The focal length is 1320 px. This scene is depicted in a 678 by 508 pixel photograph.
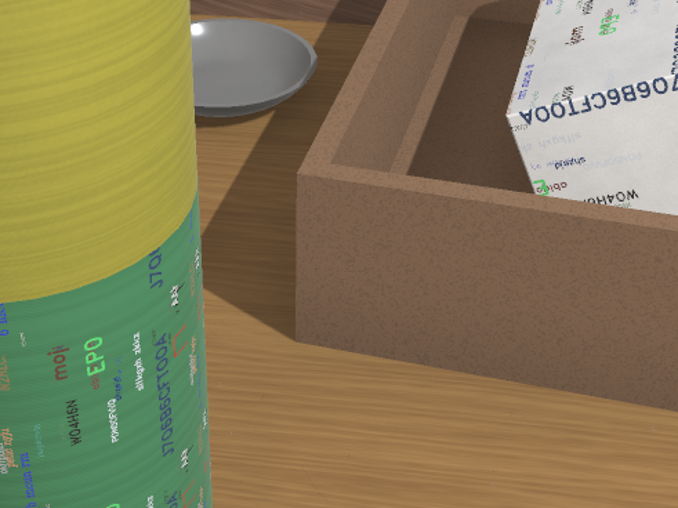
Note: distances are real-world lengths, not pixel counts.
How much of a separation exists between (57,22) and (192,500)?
14.4 cm

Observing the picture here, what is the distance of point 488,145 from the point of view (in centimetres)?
61.2

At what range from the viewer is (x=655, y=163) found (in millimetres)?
503

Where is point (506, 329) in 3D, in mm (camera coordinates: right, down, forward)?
(59, 27, 470)

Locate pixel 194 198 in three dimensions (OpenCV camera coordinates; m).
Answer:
(-0.032, -0.013, 0.293)

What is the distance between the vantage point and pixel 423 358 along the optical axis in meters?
0.486

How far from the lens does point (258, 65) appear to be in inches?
26.37

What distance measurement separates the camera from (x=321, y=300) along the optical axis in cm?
48.3

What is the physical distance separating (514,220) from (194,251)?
17.2 centimetres

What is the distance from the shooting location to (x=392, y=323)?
1.577 ft

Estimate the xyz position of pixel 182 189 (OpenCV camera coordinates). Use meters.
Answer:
(-0.034, -0.014, 0.283)

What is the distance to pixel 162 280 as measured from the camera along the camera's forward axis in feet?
0.931

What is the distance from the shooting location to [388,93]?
0.555 m

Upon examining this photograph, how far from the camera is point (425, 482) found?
17.30 inches
